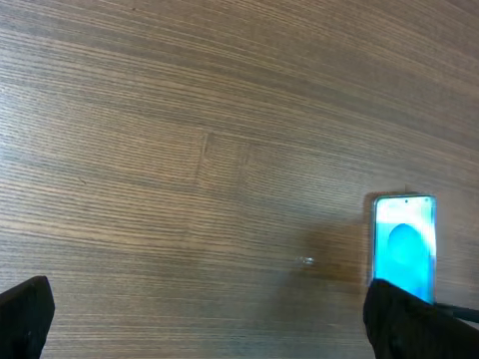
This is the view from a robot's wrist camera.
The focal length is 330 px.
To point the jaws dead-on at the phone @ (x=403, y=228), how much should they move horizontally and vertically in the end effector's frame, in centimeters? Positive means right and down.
[18.3, 10.6]
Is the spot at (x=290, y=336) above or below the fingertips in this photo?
below
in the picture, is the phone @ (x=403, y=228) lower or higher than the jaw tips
higher
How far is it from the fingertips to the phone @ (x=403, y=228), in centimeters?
28.3
